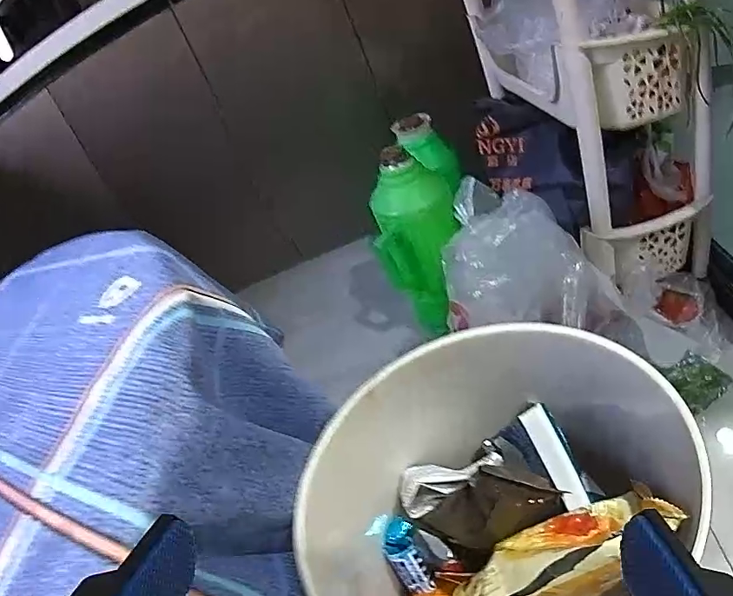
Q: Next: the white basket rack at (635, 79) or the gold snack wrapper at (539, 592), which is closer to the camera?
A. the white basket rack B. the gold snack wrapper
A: B. the gold snack wrapper
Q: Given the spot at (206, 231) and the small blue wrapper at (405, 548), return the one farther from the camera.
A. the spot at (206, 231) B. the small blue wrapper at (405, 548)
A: A. the spot at (206, 231)
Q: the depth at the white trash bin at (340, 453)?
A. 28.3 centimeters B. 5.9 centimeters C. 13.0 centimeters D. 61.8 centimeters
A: A. 28.3 centimeters
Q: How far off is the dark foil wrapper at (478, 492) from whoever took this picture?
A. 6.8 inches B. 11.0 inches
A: B. 11.0 inches
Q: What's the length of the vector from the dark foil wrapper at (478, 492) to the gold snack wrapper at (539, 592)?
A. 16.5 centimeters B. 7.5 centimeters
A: B. 7.5 centimeters
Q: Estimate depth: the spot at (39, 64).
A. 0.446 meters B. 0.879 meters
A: B. 0.879 meters
